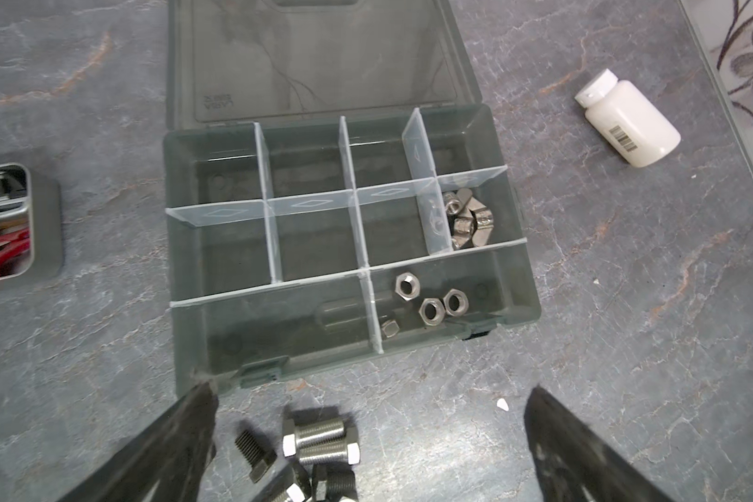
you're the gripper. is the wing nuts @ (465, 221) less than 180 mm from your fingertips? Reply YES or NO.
NO
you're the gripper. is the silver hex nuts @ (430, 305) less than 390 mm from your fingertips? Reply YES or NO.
YES
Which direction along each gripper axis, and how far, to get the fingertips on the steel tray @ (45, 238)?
left by 259 mm, down by 34 mm and forward by 155 mm
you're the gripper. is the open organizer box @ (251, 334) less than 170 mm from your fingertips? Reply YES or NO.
NO
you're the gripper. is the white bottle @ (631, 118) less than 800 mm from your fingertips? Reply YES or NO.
YES
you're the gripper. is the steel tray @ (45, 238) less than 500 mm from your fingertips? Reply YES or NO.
YES
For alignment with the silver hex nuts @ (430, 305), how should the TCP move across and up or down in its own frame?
right by 61 mm and down by 112 mm
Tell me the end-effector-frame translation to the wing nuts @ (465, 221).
right by 97 mm, down by 48 mm and forward by 212 mm
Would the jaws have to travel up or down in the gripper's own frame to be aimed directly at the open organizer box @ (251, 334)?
down
